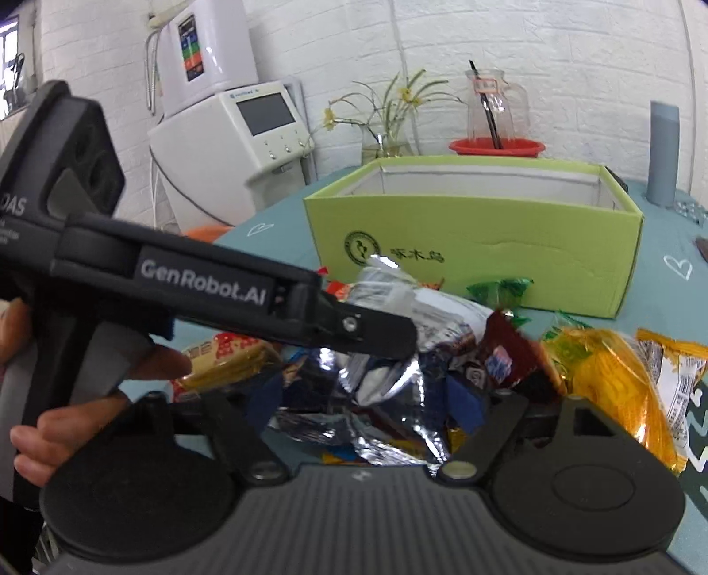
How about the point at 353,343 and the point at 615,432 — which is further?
the point at 353,343

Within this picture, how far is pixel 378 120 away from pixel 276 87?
330 mm

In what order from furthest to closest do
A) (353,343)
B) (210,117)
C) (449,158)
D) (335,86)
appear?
(335,86) > (210,117) > (449,158) > (353,343)

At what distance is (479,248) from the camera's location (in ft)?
0.788

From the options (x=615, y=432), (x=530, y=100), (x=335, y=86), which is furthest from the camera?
(x=335, y=86)

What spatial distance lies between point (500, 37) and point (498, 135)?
0.233 m

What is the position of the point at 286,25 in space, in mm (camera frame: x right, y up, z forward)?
(-212, 726, 654)

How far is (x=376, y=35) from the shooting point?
59.5 cm

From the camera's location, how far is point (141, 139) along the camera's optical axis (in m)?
0.822

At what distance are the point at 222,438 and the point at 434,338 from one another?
92 millimetres

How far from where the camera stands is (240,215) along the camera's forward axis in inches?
30.87

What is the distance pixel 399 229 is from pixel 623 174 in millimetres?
621

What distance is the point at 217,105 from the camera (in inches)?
24.01

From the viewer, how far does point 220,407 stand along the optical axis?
3.09 inches

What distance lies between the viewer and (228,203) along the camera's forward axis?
778mm

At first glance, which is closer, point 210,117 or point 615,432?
point 615,432

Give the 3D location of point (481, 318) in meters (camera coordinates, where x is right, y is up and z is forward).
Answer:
(0.051, -0.011, 0.137)

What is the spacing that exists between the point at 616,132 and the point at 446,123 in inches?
15.35

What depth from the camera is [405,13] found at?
21.08 inches

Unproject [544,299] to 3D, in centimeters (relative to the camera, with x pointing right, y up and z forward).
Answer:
(14.2, -0.5, 23.4)

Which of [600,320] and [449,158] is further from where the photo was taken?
[449,158]

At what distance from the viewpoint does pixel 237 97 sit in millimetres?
624

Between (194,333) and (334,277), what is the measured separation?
15.8cm
